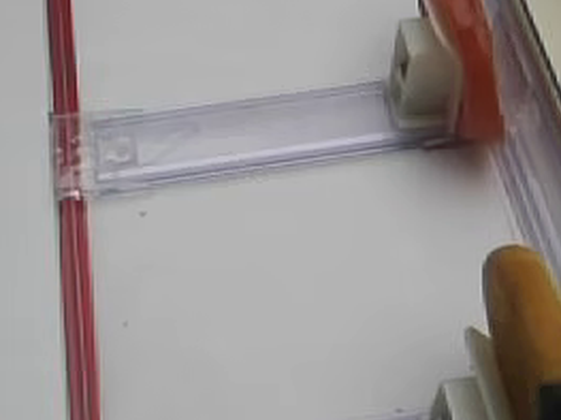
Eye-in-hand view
So how far is the spot at (478,26) from the spot at (79,408), in cm? A rough figure will do. Answer in JSON. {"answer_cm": 18}
For my depth test, please say which of the spot at (478,26) and the spot at (269,141) is the farther object. Answer in JSON. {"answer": "spot at (269,141)"}
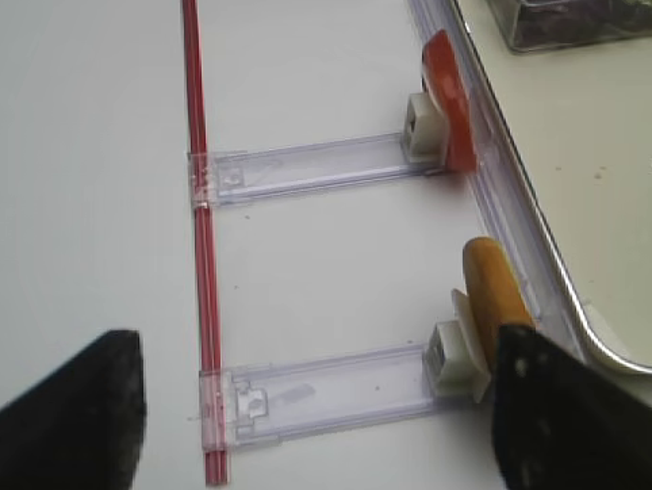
So how far is the spot at (269,433) from the spot at (643,218), in cm? A rough figure will do. Answer in JSON. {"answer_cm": 24}
For my depth test, please say which of the spot at (334,486) and the spot at (633,242) is the farther object. Answer in JSON. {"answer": "spot at (633,242)"}
